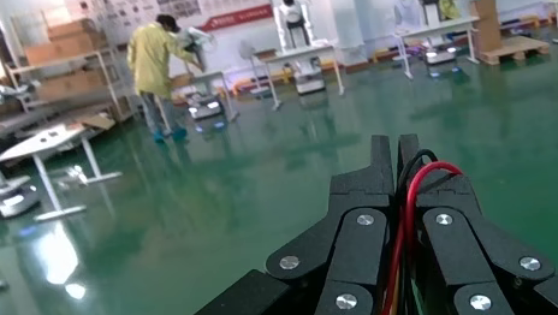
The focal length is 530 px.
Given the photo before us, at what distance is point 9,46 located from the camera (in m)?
10.801

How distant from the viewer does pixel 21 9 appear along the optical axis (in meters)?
10.680

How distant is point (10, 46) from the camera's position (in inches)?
425.09

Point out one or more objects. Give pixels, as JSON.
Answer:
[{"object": "yellow jacket", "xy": [153, 63]}]

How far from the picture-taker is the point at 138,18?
1055.9 centimetres
